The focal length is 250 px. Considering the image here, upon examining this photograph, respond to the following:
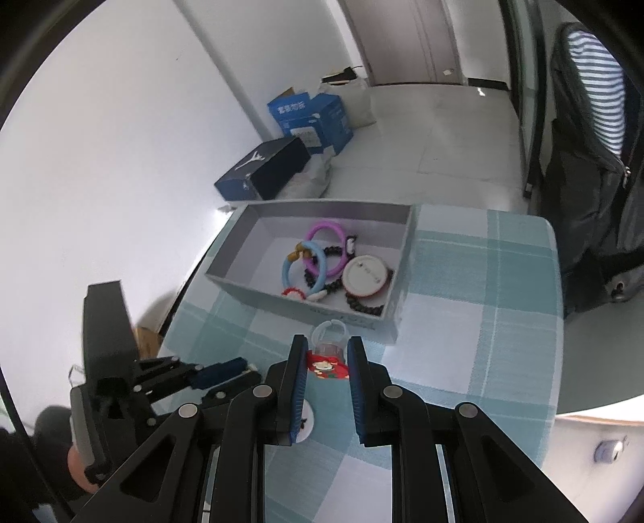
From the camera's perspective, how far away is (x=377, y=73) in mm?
1590

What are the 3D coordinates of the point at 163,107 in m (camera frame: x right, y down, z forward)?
(-0.627, -0.654, 0.616)

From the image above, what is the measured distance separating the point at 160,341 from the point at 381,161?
3.883ft

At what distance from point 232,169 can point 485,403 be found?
1133mm

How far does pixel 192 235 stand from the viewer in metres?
0.918

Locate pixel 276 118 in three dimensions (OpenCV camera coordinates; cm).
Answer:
(-26.7, -82.8, 106.5)

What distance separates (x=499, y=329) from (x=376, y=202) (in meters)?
0.144

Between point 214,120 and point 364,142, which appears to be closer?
point 214,120

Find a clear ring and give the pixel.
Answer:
[328,362]

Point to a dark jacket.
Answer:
(588, 161)

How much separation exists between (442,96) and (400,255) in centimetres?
183.3

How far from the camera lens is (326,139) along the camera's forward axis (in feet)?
3.543

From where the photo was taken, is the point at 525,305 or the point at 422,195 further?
the point at 422,195

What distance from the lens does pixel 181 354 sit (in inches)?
10.45

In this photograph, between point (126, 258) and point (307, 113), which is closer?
point (126, 258)

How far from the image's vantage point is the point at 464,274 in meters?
0.196

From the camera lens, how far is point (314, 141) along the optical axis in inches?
43.97

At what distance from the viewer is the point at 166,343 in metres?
0.284

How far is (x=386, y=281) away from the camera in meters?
0.213

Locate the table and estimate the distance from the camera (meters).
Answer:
(483, 322), 0.169 meters

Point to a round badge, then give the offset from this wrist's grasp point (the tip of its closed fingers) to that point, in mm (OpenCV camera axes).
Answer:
(367, 278), offset (33, -37, 86)
